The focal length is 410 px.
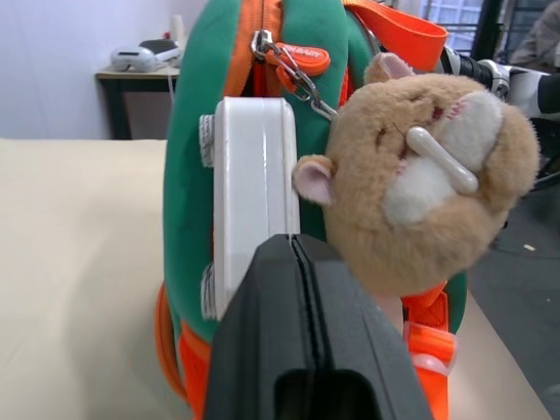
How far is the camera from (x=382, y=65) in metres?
0.164

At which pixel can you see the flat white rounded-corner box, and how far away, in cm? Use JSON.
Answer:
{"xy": [254, 194], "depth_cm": 12.0}

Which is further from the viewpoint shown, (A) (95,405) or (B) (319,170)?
(A) (95,405)

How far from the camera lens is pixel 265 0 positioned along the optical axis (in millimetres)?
169

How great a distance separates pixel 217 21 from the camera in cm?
15.9

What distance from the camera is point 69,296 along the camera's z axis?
0.347 metres

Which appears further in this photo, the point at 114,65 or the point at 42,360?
the point at 114,65

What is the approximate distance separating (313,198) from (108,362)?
0.243 m

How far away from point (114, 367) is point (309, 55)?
25.5 cm

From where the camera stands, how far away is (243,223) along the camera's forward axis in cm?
11.8

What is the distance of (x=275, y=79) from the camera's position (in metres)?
0.155

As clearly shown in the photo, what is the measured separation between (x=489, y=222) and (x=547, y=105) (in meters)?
0.330

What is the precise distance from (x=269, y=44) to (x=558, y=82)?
13.53 inches

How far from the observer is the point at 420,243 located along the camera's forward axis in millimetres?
121

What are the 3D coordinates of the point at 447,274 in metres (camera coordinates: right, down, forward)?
(0.051, 0.020, 0.124)

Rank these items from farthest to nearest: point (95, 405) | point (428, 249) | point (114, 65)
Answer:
point (114, 65)
point (95, 405)
point (428, 249)

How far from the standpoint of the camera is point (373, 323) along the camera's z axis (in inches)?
2.56

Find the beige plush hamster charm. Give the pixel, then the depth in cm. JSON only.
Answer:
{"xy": [416, 179], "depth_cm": 12.3}

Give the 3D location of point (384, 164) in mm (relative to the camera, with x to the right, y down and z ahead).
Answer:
(32, -14, 126)
